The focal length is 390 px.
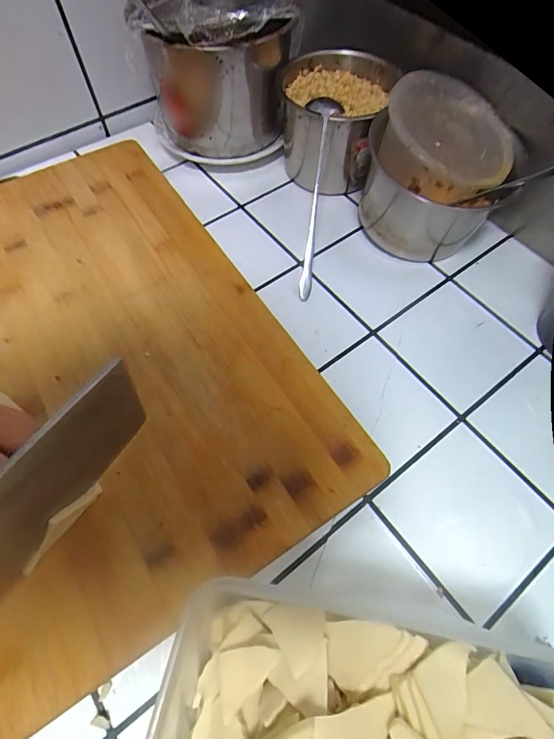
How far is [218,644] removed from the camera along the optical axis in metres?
0.215

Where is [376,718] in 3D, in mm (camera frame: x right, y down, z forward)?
(46, 162, 183)

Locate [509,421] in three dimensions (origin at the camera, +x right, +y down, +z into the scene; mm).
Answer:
(186, 42, 314)

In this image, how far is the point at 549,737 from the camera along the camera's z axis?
171 mm

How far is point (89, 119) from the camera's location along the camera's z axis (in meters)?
0.448

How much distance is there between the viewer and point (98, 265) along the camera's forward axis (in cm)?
34.8

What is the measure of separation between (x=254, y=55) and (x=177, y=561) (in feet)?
1.371

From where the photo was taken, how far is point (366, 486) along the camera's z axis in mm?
264

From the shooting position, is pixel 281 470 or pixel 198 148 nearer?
pixel 281 470

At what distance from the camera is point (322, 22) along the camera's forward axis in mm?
475

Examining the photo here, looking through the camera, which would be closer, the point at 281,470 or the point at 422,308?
the point at 281,470

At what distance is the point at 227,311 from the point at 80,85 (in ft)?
1.030

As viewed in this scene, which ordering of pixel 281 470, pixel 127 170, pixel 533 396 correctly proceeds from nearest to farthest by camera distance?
pixel 281 470 → pixel 533 396 → pixel 127 170

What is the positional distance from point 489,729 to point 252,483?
16.6 centimetres

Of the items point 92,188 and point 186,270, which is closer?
point 186,270

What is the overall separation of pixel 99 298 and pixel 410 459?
28.3 centimetres

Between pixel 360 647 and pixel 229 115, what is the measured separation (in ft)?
1.566

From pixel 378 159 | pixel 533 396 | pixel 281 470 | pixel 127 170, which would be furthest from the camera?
pixel 127 170

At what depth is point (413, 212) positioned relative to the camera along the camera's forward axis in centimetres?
33.3

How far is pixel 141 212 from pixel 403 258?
10.06 inches

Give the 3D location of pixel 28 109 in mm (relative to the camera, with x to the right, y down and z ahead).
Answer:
(-288, -301, 457)

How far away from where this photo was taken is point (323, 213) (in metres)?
0.435

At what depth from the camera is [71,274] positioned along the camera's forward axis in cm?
34.3
